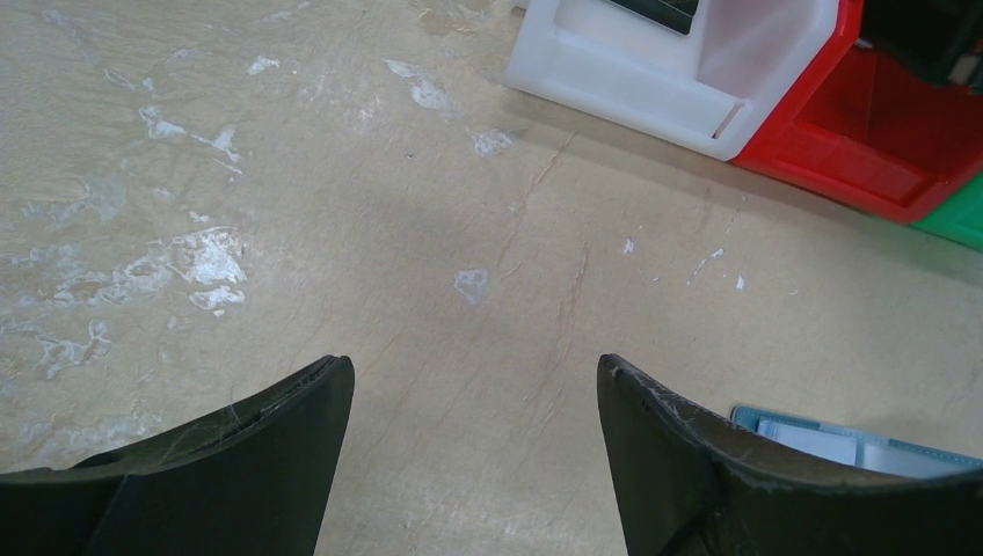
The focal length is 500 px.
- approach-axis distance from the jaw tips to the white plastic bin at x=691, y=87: 12.8 centimeters
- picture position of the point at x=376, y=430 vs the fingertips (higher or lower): lower
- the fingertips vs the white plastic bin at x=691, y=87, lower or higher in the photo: lower
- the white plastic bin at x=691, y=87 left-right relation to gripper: right
